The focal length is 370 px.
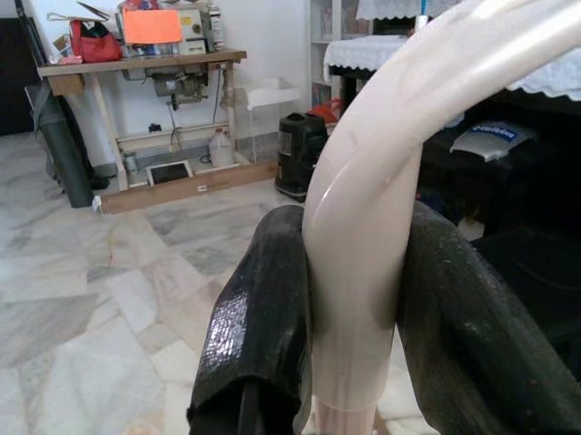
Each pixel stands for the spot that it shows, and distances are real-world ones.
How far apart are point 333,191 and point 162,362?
3.775ft

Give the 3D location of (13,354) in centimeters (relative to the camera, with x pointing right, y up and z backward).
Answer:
(-83.9, -43.0, -110.7)

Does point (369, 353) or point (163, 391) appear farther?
point (163, 391)

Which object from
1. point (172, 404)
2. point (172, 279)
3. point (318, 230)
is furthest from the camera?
point (172, 279)

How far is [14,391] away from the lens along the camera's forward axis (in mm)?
999

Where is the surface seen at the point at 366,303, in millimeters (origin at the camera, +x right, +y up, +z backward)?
(15, -18, -75)

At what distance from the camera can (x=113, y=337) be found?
45.07 inches

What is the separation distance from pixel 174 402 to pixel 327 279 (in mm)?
1043

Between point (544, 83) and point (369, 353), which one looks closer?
point (369, 353)

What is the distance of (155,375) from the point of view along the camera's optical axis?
1.02 m

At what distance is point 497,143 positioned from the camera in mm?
1169

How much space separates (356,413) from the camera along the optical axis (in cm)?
10.6

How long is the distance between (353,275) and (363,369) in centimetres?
3.5

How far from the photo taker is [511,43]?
3.30 inches

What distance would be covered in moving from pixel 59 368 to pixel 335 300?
126.4 cm

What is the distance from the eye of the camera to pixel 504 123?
1.22 m

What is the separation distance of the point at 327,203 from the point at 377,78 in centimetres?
2.6

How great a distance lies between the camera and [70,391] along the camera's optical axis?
991mm

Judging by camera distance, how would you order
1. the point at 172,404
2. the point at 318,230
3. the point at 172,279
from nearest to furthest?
1. the point at 318,230
2. the point at 172,404
3. the point at 172,279

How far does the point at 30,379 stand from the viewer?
102.8 centimetres

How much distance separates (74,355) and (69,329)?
12.7 centimetres

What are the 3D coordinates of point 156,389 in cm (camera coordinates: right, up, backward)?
(-36.2, -47.6, -98.2)

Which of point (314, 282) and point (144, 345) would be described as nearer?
point (314, 282)
